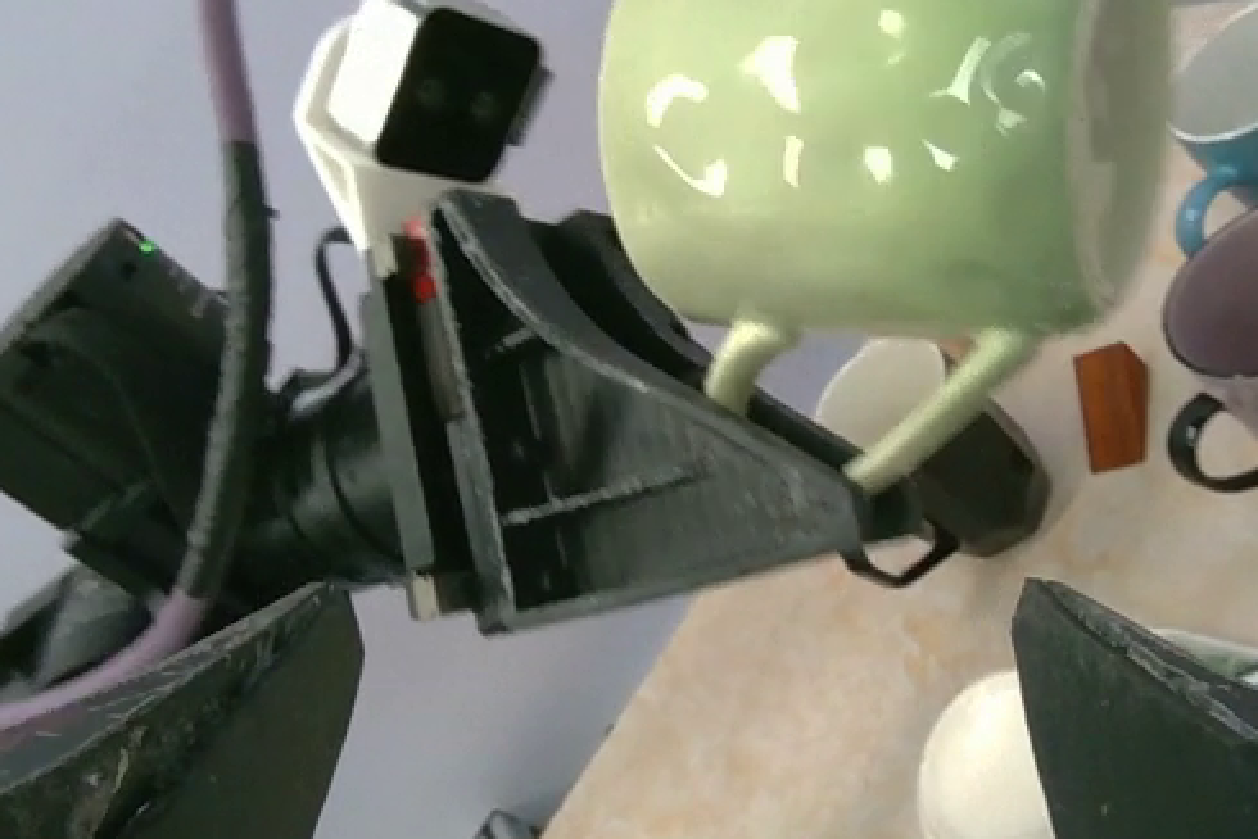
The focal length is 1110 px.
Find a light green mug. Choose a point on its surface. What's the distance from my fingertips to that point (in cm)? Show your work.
Where the fingertips would meet: at (684, 607), depth: about 14.9 cm
Light green mug: at (892, 60), depth: about 17.6 cm
Forward = object depth - fingertip depth = 17.6 - 14.9 = 2.7 cm
Right of the fingertips: about 3.2 cm
Down from the fingertips: about -8.3 cm
Straight-line distance = sqrt(forward^2 + right^2 + down^2) = sqrt(2.7^2 + 3.2^2 + (-8.3)^2) = 9.3 cm
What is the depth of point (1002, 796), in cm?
39.2
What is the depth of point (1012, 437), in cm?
55.7
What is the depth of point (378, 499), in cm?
27.4
